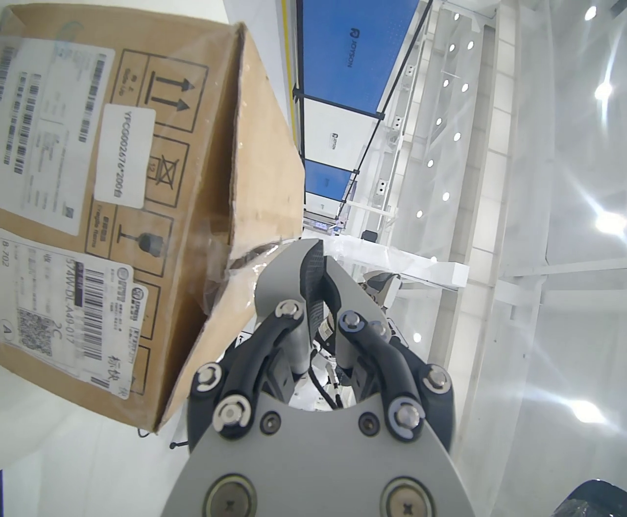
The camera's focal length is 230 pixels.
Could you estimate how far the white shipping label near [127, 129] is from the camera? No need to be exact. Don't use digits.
One hundred twelve millimetres.
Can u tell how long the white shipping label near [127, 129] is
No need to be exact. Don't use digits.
Fifty millimetres.
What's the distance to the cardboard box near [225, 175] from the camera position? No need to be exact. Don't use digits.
One hundred thirty-five millimetres.
